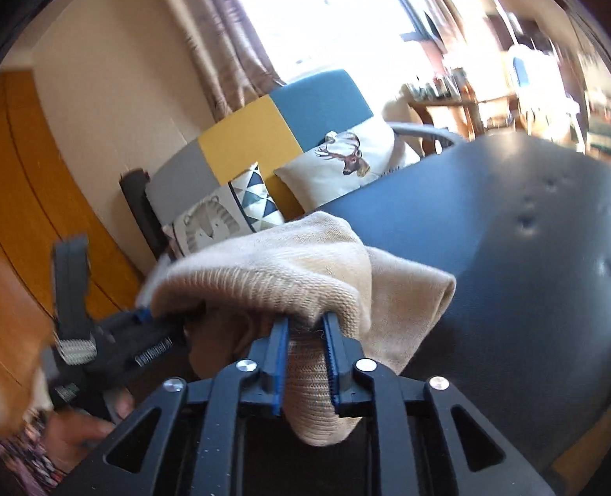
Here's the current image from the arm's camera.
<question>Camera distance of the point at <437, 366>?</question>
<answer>16.1 centimeters</answer>
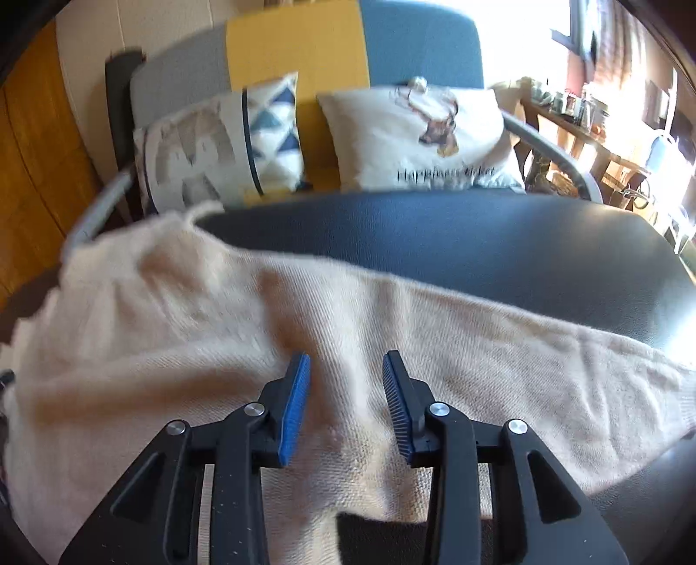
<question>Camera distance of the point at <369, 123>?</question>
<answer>51.4 centimeters</answer>
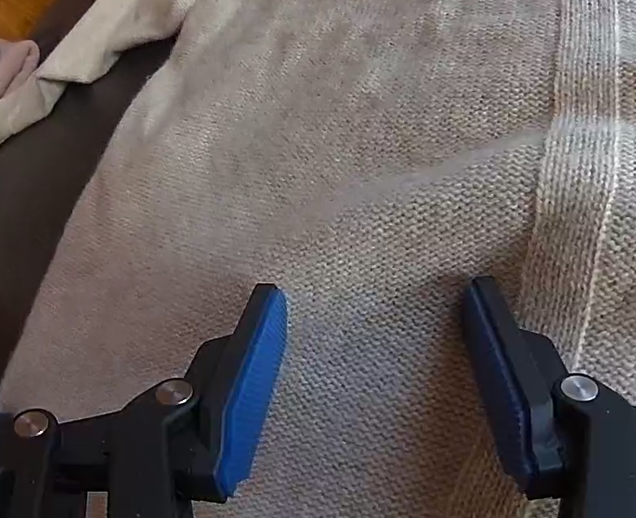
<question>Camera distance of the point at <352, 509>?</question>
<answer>11.1 centimeters</answer>
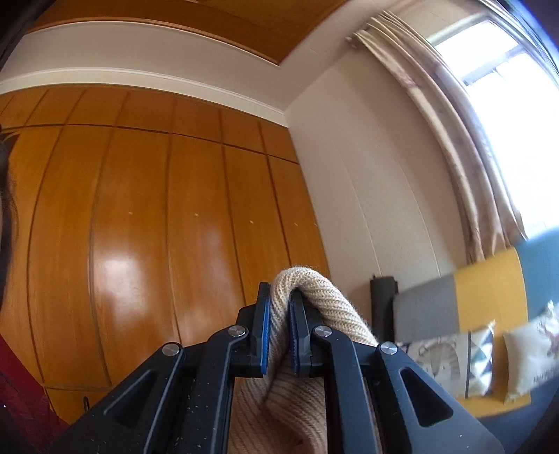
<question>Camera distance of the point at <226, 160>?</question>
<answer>138.1 centimeters</answer>
